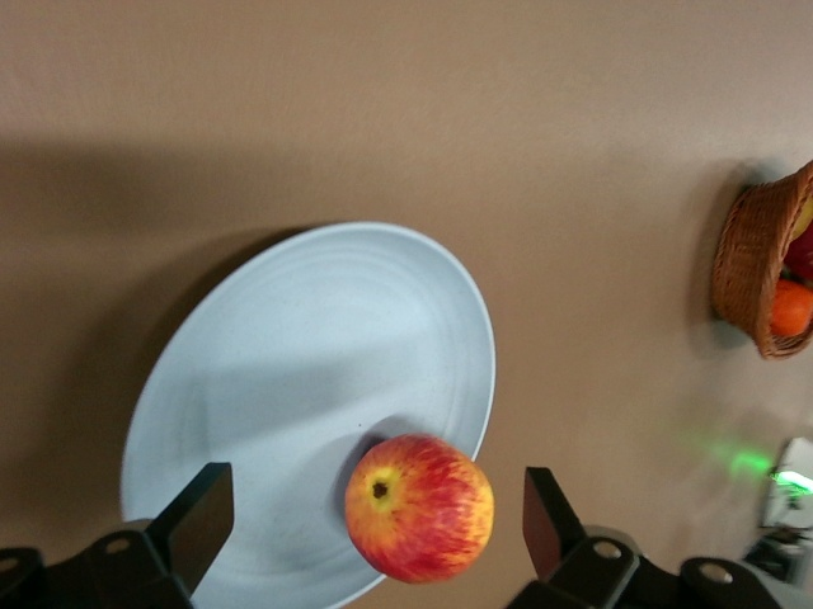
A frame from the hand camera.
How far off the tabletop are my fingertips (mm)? approx. 92 mm
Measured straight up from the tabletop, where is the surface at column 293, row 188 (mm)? approx. 0 mm
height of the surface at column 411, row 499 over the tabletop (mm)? approx. 54 mm
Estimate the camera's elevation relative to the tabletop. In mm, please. approx. 206 mm
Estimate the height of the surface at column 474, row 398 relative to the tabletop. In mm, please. approx. 21 mm
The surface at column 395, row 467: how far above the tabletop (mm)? approx. 39 mm
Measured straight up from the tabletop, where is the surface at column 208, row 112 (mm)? approx. 0 mm
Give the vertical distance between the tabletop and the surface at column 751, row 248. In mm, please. approx. 36 mm
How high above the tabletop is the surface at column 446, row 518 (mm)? approx. 69 mm
